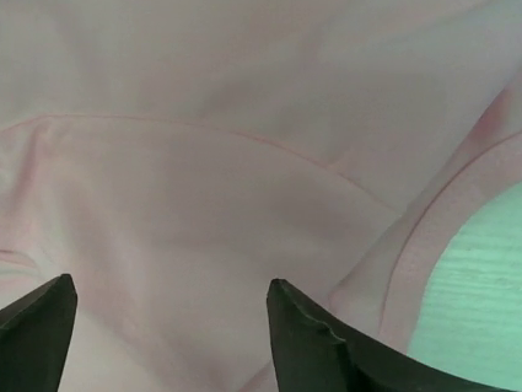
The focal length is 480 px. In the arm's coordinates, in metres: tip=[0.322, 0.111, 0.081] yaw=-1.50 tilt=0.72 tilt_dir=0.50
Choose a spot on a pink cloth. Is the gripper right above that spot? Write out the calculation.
Pink cloth: pixel (178, 125)
Spot straight below the gripper: (228, 241)
Gap right in the image ≈ -0.023 m
Gap up in the image ≈ 0.049 m
Image right, in the arm's axes = (cos(yaw), sin(yaw)) = (cos(-1.50), sin(-1.50)) = (0.071, -0.997)
Image up, in the arm's axes = (-sin(yaw), cos(yaw)) = (0.997, 0.071)
Move = gap right × image right + gap up × image up = -0.023 × (0.071, -0.997) + 0.049 × (0.997, 0.071) = (0.047, 0.026) m
Goal = tip + move = (0.322, 0.111) + (0.047, 0.026) = (0.369, 0.137) m
Distance to move = √(0.047² + 0.026²) = 0.054 m
Lined up (within 0.02 m)? 0.054 ≥ 0.02, so no
